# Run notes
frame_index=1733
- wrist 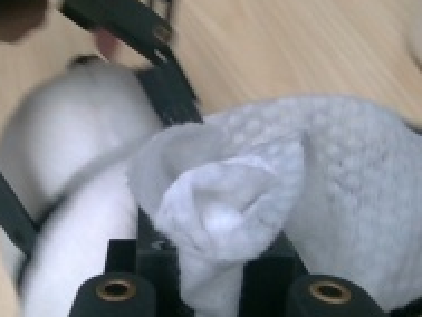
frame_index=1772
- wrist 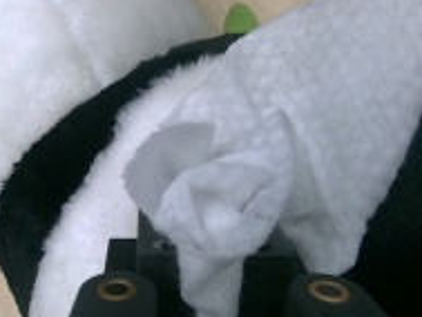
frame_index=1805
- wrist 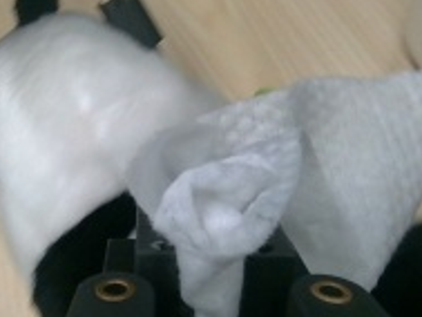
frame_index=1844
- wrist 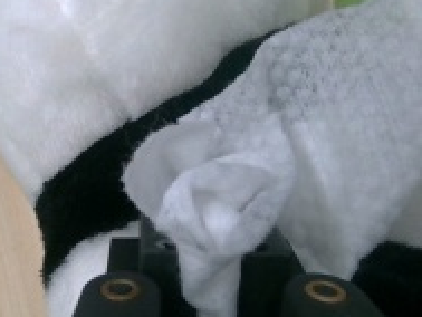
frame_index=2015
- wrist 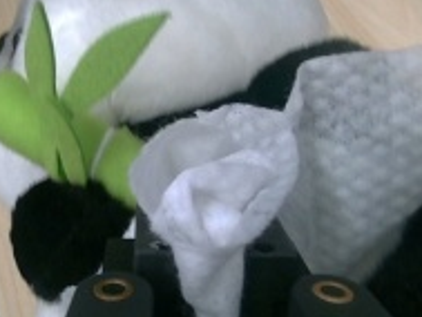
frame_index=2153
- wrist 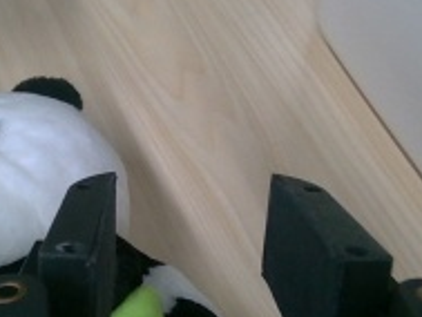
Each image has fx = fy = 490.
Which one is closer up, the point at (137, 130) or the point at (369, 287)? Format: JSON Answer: {"estimate": "point at (369, 287)"}
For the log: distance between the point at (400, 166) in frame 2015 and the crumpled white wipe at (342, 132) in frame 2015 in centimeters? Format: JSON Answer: {"estimate_cm": 1.3}
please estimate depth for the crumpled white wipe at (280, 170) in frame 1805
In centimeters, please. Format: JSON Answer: {"estimate_cm": 7.9}
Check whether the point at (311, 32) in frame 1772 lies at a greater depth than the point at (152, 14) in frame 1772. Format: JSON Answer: {"estimate": false}
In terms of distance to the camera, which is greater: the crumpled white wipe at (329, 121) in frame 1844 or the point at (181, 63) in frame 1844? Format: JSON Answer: {"estimate": "point at (181, 63) in frame 1844"}
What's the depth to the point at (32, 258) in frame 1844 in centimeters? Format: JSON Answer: {"estimate_cm": 22.6}
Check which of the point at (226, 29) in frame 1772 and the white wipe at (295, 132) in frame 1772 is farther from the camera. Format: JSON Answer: {"estimate": "point at (226, 29) in frame 1772"}
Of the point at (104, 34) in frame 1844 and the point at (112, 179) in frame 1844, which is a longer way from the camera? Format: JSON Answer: {"estimate": "point at (104, 34) in frame 1844"}
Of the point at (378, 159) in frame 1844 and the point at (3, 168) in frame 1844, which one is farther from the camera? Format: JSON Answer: {"estimate": "point at (3, 168) in frame 1844"}
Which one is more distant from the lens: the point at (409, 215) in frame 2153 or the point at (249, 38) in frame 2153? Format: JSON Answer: {"estimate": "point at (249, 38) in frame 2153"}
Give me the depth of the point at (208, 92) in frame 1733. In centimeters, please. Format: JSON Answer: {"estimate_cm": 34.5}
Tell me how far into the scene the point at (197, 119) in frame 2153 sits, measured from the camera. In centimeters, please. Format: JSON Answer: {"estimate_cm": 30.5}
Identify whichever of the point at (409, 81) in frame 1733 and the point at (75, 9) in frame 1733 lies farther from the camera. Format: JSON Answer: {"estimate": "point at (409, 81) in frame 1733"}
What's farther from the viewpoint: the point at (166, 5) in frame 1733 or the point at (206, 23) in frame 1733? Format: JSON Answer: {"estimate": "point at (206, 23) in frame 1733"}
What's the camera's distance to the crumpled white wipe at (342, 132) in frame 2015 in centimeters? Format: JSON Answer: {"estimate_cm": 9.4}
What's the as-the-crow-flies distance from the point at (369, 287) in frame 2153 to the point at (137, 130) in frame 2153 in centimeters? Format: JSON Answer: {"estimate_cm": 24.3}
